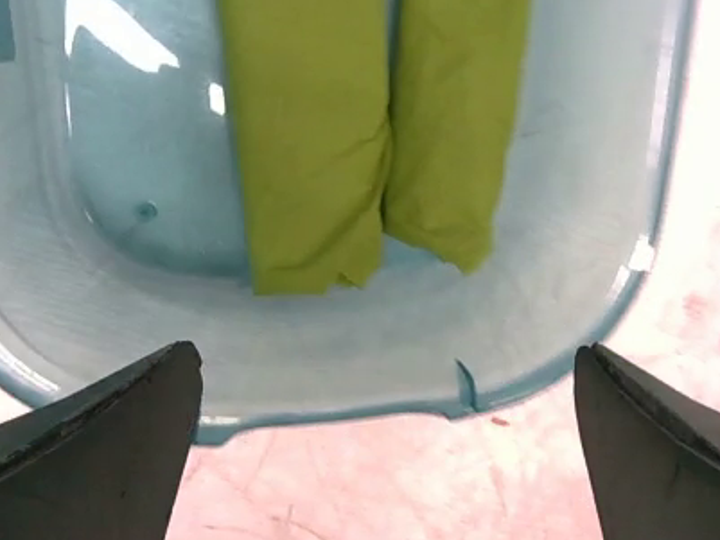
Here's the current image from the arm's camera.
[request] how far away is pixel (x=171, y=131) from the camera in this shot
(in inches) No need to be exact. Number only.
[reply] 11
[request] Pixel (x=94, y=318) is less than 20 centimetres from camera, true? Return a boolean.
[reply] False
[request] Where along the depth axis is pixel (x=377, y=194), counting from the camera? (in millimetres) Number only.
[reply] 296
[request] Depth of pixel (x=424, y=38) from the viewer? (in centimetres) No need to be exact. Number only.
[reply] 28
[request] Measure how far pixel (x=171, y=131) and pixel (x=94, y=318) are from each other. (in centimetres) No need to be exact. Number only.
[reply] 8
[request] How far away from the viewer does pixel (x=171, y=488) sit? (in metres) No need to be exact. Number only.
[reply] 0.14
